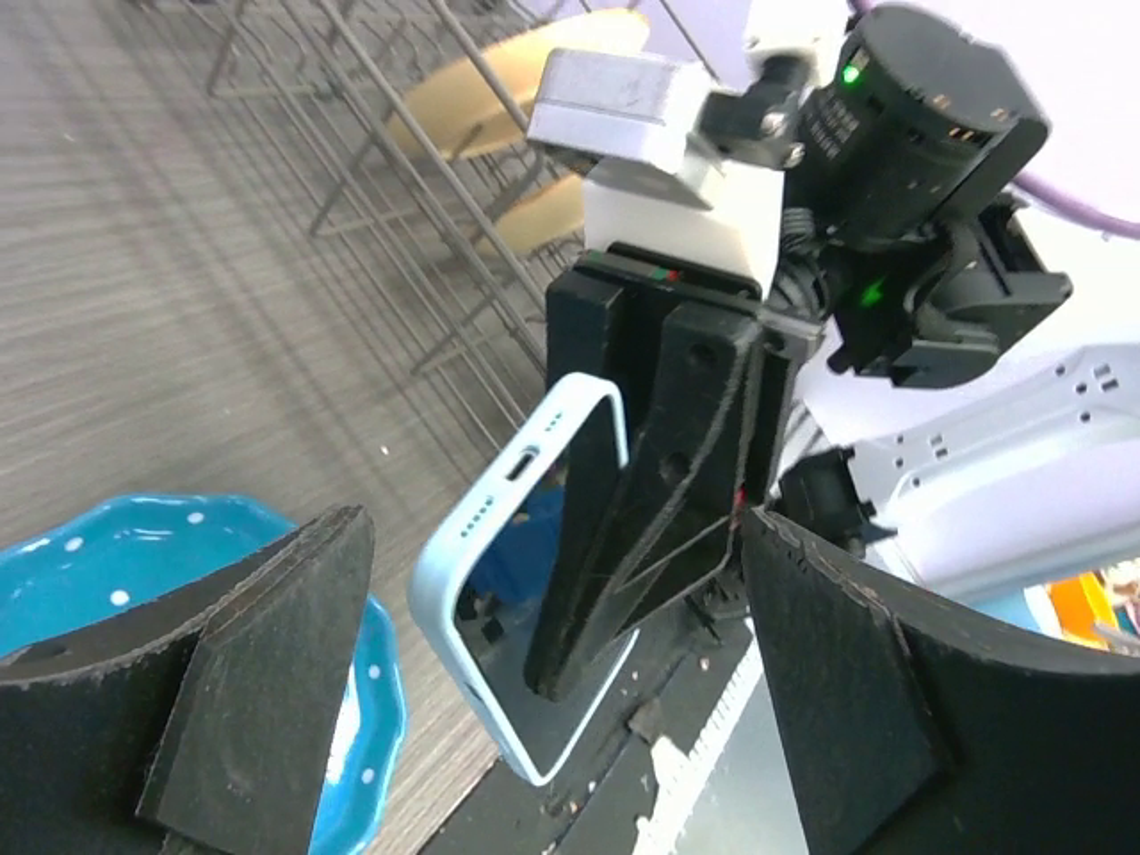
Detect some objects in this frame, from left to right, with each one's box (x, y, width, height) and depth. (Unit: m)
1. blue plate: [0, 495, 408, 360]; 0.312 m
2. metal wire dish rack: [178, 0, 413, 447]; 0.537 m
3. beige plate: [388, 9, 262, 150]; 0.427 m
4. white smartphone: [410, 374, 228, 412]; 0.163 m
5. beige plate: [476, 175, 108, 81]; 0.419 m

